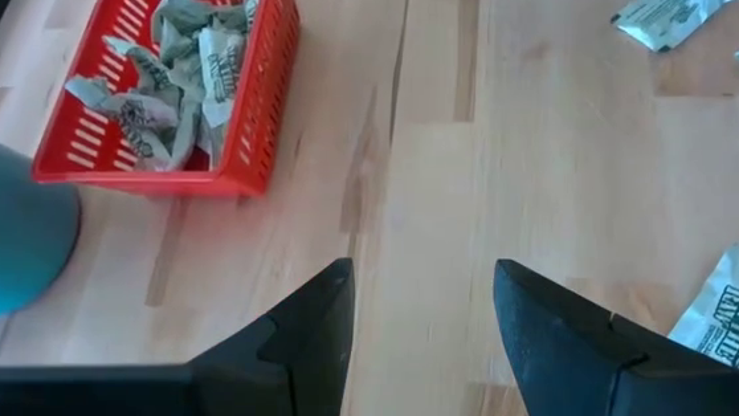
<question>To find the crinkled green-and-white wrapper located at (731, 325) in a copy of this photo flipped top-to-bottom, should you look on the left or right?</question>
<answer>right</answer>
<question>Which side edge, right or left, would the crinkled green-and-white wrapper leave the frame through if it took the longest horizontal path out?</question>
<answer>left</answer>
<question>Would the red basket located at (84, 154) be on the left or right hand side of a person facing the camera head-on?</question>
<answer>right</answer>
